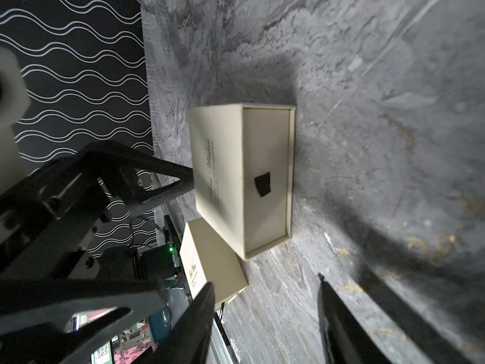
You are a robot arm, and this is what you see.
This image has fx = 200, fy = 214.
Operator: How far must you still advance to be level with the box @ (241, 135) in m? A rough figure will do.
Robot: 0.03 metres
Operator: Determine whether the box @ (241, 135) is positioned to the right of the gripper in the frame. (Y/N)
Robot: N
Operator: Where does the box @ (241, 135) lie vertically with respect to the gripper's line of approach, according to the wrist camera in m? A rough figure will do.
Robot: up by 0.06 metres
